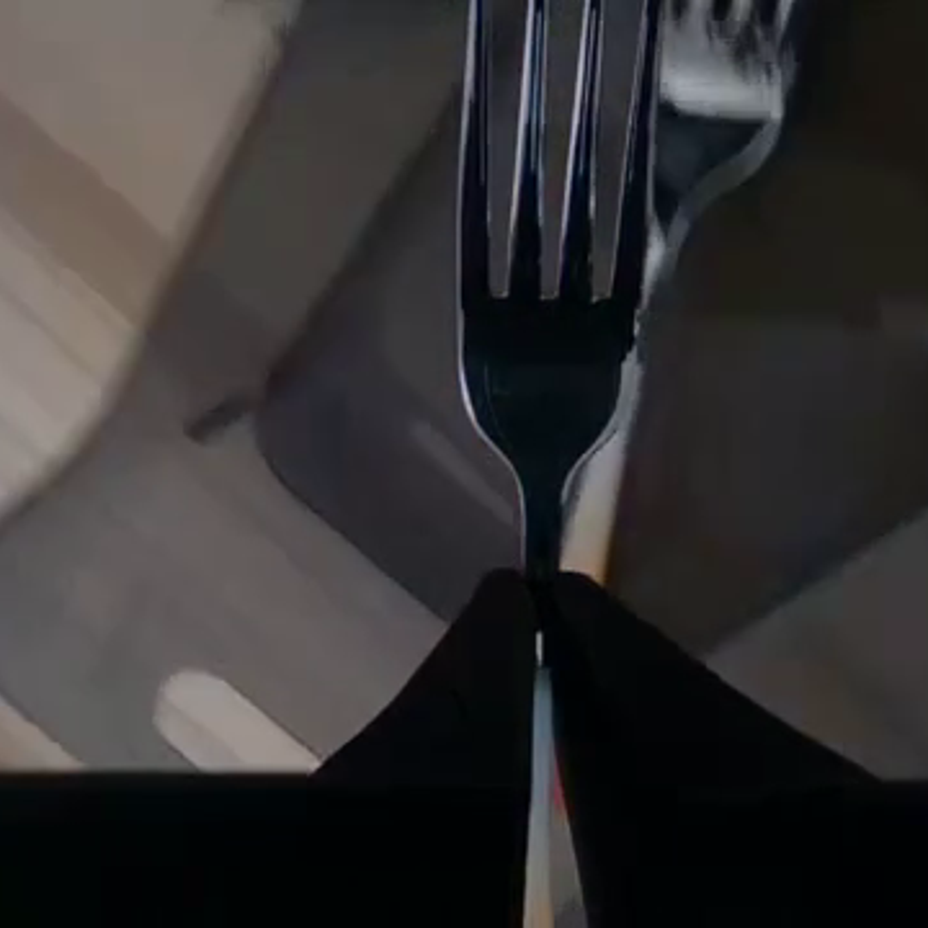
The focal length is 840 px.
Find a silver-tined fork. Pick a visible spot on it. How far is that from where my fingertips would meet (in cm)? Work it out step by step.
Where the fingertips would meet: pixel (554, 618), depth ~ 11.0 cm
Silver-tined fork: pixel (550, 336), depth ~ 9.9 cm
Ahead = object depth - fingertip depth = 9.9 - 11.0 = -1.1 cm
Right of the fingertips ~ -0.1 cm
Down from the fingertips ~ -3.5 cm
Total distance = sqrt(ahead**2 + right**2 + down**2) = sqrt((-1.1)**2 + (-0.1)**2 + (-3.5)**2) = 3.7 cm
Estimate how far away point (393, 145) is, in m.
0.162
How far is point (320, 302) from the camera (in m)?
0.184
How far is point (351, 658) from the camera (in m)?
0.235
